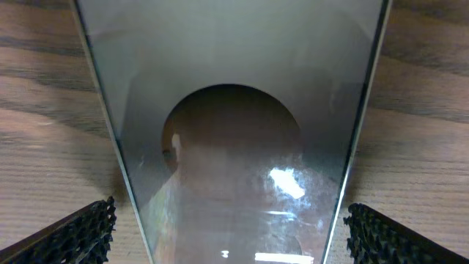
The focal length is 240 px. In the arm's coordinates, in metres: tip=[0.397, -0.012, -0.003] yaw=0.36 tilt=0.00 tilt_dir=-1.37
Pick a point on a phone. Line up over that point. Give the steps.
Phone: pixel (233, 79)
Spot straight below the gripper: (234, 212)
Gap right in the picture ≈ -0.001 m
Gap up in the picture ≈ 0.055 m
Picture right, in the arm's axes = (cos(yaw), sin(yaw)) = (cos(0.36), sin(0.36)) = (0.936, 0.352)
Picture up, in the arm's axes = (-sin(yaw), cos(yaw)) = (-0.352, 0.936)
Move = gap right × picture right + gap up × picture up = -0.001 × (0.936, 0.352) + 0.055 × (-0.352, 0.936) = (-0.020, 0.051) m
New position = tip + move = (0.397, -0.012) + (-0.020, 0.051) = (0.377, 0.039) m
Length of the move = √((-0.020)² + 0.051²) = 0.055 m
Already lined up (within 0.02 m)? 0.055 ≥ 0.02, so no
